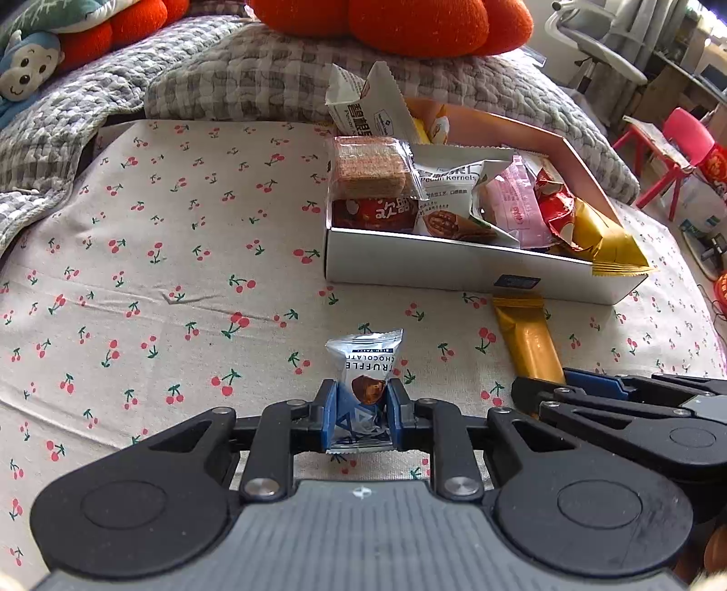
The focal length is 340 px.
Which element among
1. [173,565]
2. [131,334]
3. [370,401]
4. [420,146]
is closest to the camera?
[173,565]

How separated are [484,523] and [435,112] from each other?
1.093 feet

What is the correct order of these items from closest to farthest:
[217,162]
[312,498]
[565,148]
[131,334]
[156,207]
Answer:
[312,498]
[131,334]
[156,207]
[217,162]
[565,148]

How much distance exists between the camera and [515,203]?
203mm

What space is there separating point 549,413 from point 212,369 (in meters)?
0.167

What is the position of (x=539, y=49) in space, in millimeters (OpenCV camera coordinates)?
(1105, -1602, 1399)

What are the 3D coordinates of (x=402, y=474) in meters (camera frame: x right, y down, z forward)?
(0.021, 0.084, 0.157)

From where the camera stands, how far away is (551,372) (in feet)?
0.586

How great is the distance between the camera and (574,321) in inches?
8.63

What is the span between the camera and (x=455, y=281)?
20.9 cm

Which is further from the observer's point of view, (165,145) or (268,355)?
(165,145)

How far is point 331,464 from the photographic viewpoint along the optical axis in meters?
0.156

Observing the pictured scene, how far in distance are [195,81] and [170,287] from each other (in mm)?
231

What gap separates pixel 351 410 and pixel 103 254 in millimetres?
220

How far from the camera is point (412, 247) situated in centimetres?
18.1

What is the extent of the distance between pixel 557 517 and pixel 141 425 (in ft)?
0.622

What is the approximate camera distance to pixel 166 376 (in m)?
0.168

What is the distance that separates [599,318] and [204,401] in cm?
28.8

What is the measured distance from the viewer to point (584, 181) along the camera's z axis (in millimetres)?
269

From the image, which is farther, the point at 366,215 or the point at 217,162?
the point at 217,162

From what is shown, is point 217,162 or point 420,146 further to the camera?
point 217,162

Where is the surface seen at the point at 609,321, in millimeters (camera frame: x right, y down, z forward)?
(208, 10, 227)

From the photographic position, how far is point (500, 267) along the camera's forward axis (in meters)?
0.193
